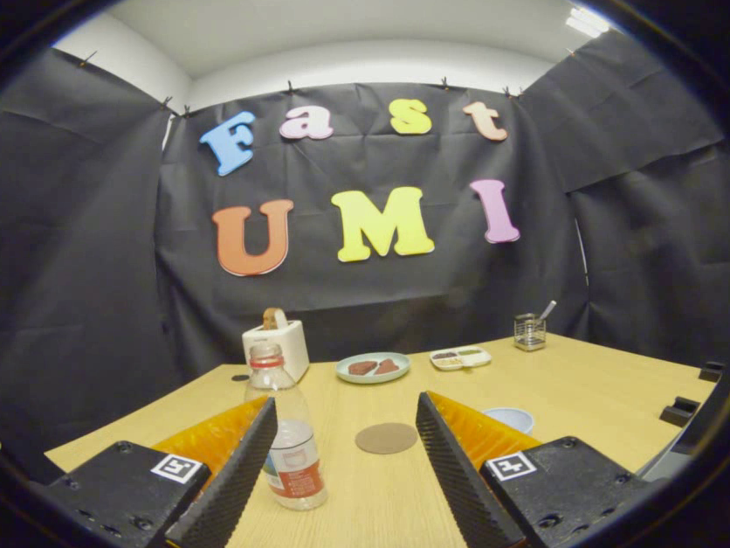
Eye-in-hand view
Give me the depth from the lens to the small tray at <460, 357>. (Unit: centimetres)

approx. 70 centimetres

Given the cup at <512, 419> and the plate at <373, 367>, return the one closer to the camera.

the cup

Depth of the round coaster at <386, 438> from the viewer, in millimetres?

approx. 372 millimetres

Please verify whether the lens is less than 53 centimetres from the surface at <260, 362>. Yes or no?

yes

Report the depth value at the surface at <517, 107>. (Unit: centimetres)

approx. 116 centimetres

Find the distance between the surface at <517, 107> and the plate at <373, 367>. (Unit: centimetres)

approx. 166 centimetres

